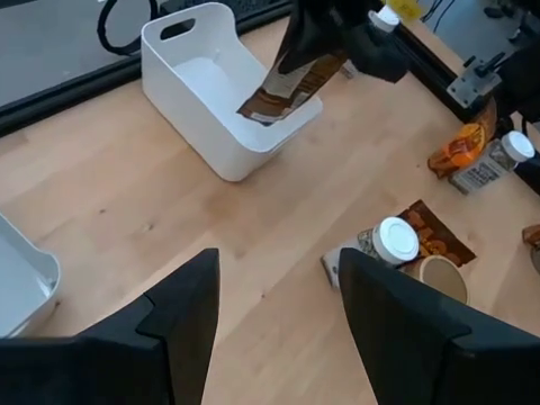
The forward offset of the dark brown flat spice packet seen at 288,87 from the gripper's fingertips along the tool axis is 0.309 meters.
Lining my fingers up with the dark brown flat spice packet seen at 288,87 takes a sideways move of 0.036 meters to the right.
In the wrist camera frame, the gripper points at the dark brown flat spice packet seen at 288,87 by going up.
